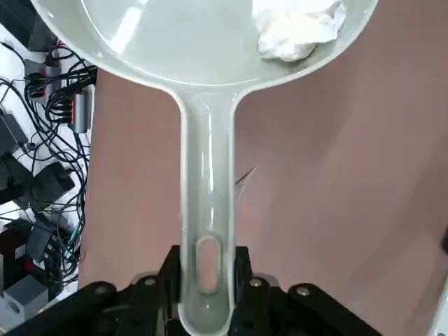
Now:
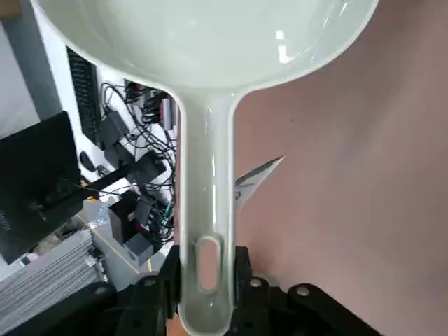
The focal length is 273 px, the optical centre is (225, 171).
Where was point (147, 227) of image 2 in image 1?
[41, 264]
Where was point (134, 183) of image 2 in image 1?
[28, 208]
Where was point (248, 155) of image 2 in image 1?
[175, 158]
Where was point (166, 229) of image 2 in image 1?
[69, 264]
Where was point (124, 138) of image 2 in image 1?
[19, 149]
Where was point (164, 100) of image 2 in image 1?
[77, 95]
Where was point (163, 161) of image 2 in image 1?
[71, 174]
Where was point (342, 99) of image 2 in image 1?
[274, 89]
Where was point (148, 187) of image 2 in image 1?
[46, 211]
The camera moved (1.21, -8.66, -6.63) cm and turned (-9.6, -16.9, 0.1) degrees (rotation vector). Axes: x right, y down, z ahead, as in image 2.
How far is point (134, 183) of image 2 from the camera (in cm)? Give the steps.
Match in image 1: (28, 208)
Lens distortion: small
Corrected for the turn = (28, 208) rotated by (9.6, 16.9, -0.1) degrees = (133, 160)
Disparity in y = 160 − 183 = -23 px
Pixels from centre = 160 − 171 = -11 px
Depth = (focal length × move down − pixels from centre × move ahead) ÷ disparity = (273 × (-8.66) − (-11) × (-6.63)) ÷ (-23) = (-2364.18 − 72.93) ÷ (-23) = -2437.11 ÷ (-23) = 106.0 cm
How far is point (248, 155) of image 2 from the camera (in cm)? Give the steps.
Match in image 1: (175, 158)
Lens distortion: small
Corrected for the turn = (175, 158) rotated by (9.6, 16.9, -0.1) degrees = (256, 111)
Disparity in y = 111 − 155 = -44 px
Pixels from centre = 111 − 171 = -60 px
Depth = (focal length × move down − pixels from centre × move ahead) ÷ disparity = (273 × (-8.66) − (-60) × (-6.63)) ÷ (-44) = (-2364.18 − 397.8) ÷ (-44) = -2761.98 ÷ (-44) = 62.8 cm
